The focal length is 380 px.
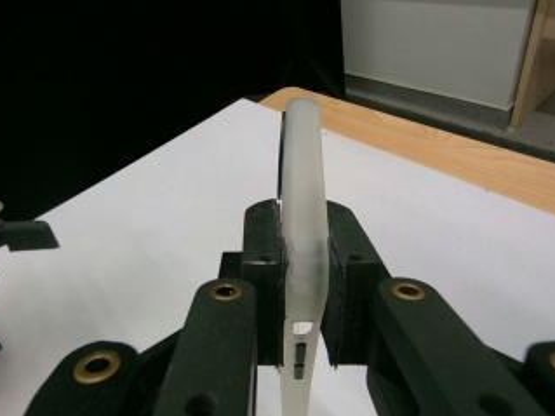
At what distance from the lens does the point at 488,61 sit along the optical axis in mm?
1313

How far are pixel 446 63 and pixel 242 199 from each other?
1.31 m

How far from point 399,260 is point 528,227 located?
113 mm

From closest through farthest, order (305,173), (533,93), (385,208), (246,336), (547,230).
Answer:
(246,336)
(305,173)
(547,230)
(385,208)
(533,93)

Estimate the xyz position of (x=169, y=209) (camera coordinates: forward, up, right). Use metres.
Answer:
(0.450, -0.002, -0.130)

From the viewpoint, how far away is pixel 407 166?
1.375ft

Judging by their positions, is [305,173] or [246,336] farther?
[305,173]

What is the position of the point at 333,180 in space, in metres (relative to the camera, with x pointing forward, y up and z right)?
(0.428, 0.031, 0.062)

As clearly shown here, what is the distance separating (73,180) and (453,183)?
1020 mm

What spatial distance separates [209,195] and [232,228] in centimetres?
7.1

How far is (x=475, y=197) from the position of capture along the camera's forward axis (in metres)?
0.37

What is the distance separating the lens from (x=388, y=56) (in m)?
1.58

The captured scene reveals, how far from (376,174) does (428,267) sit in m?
0.13

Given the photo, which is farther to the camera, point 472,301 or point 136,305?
point 136,305

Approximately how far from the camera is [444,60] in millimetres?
1421

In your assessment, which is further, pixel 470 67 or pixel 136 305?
pixel 470 67

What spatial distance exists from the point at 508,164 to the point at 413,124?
5.22 inches

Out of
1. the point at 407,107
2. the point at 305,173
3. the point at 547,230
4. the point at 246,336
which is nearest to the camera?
the point at 246,336

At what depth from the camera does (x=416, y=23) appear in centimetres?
140.9

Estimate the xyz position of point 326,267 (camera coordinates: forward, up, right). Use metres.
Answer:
(0.085, -0.013, 0.011)

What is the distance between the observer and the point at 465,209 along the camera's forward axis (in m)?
0.36

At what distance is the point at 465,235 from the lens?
336mm

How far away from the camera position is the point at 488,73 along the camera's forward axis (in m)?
1.34
